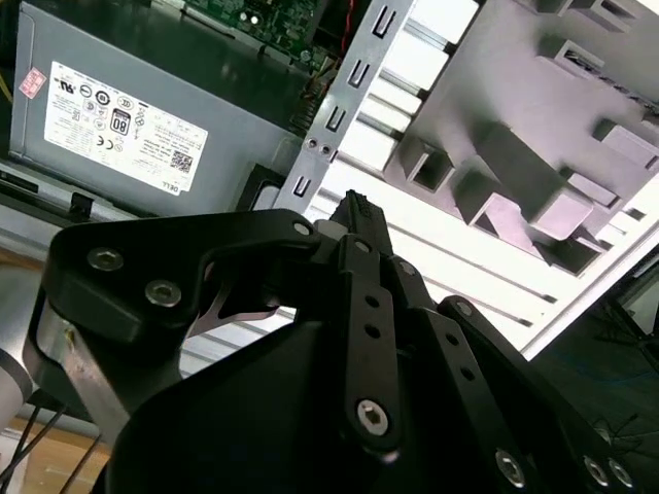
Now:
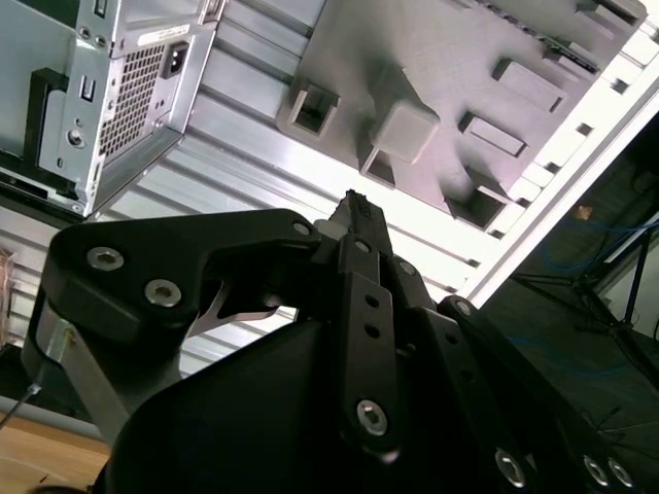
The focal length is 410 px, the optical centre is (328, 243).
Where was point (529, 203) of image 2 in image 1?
[611, 246]
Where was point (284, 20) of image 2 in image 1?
[402, 83]
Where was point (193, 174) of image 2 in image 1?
hidden
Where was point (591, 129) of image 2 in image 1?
out of view
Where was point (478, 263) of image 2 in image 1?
[554, 300]
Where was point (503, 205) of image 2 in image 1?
[597, 254]
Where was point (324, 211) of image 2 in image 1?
[416, 253]
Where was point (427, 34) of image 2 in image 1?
[537, 99]
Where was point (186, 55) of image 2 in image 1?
hidden
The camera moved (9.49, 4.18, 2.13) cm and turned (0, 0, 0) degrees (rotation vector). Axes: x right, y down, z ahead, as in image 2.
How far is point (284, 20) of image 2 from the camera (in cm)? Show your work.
In image 1: (402, 83)
Lens distortion: small
Corrected for the turn = (402, 83) rotated by (0, 0, 0) degrees = (402, 83)
Disparity in x = 402 - 284 = 118 px
Pixels from centre = 402 - 328 = 74 px
Depth = (focal length × move right - pixels from centre × move ahead) / disparity = (410 × 9.49 - 74 × 2.13) / 118 = (3890.9 - 157.62) / 118 = 3733.28 / 118 = 31.6 cm
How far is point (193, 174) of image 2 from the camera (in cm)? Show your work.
In image 1: hidden, so can't triangulate
Estimated depth ≈ 38.6 cm
